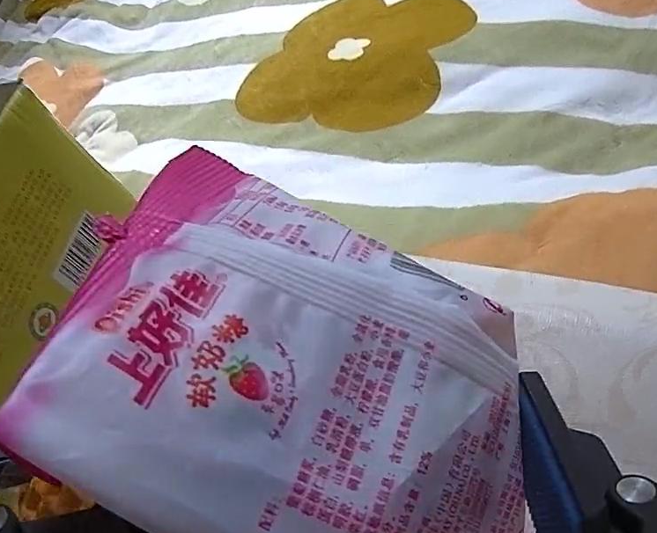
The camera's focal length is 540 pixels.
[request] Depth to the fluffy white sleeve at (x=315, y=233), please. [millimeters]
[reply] The camera can't see the fluffy white sleeve from here.
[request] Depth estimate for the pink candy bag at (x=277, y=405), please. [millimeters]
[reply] About 87 millimetres.
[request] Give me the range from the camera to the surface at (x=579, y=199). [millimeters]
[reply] About 379 millimetres.
